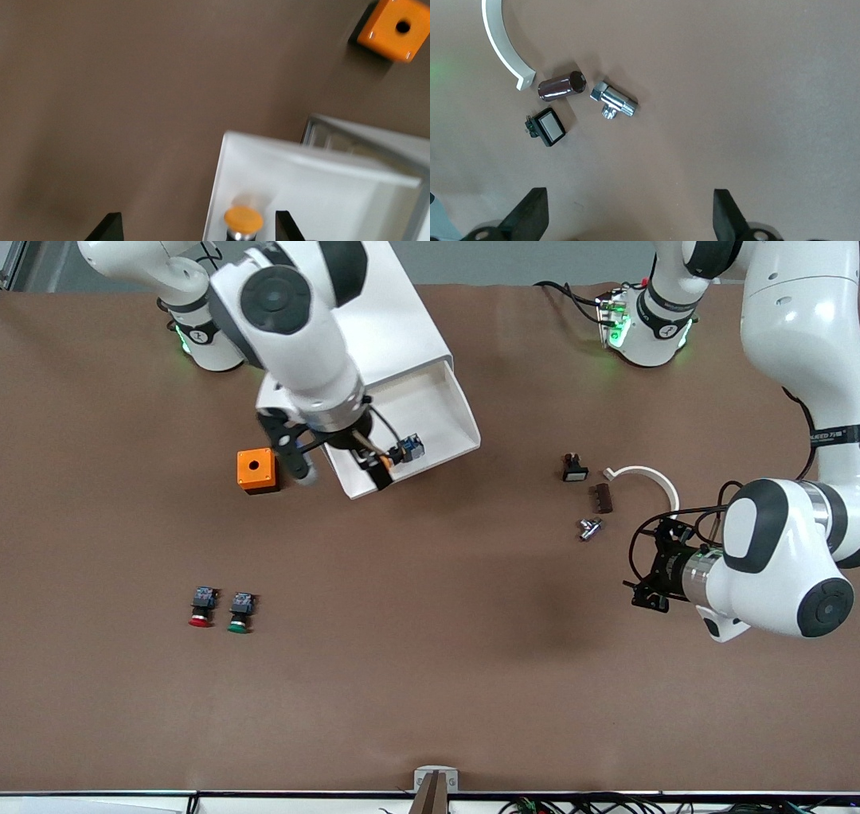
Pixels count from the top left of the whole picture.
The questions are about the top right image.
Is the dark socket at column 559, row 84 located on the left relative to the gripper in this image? yep
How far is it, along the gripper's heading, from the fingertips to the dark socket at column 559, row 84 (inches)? approx. 7.9 in
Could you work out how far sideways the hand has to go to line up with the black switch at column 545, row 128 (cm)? 13.8 cm to the left
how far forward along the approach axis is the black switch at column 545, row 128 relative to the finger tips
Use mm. approx. 244 mm
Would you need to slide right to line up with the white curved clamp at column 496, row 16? nope
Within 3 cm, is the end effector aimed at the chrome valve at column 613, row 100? nope
